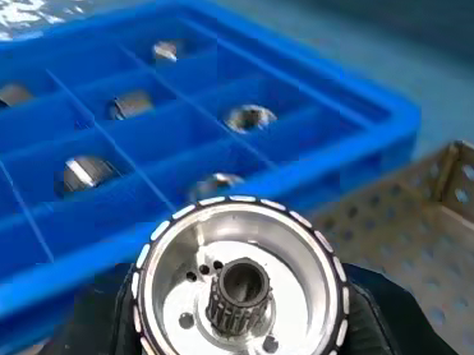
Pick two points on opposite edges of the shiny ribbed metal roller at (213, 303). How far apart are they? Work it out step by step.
Physical size ≈ 3.3 cm
Edges: (136, 303), (348, 303)
Size in the image = 348 − 136 = 212 px
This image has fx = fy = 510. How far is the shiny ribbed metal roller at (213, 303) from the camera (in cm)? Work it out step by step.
Distance from the camera = focal length × physical size / size in the image = 510 × 3.3 / 212 = 7.9 cm
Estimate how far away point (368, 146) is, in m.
0.227
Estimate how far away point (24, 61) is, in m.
0.377
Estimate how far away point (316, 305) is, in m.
0.082
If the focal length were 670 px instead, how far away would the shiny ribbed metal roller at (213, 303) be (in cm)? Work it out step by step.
Distance from the camera = focal length × physical size / size in the image = 670 × 3.3 / 212 = 10.4 cm
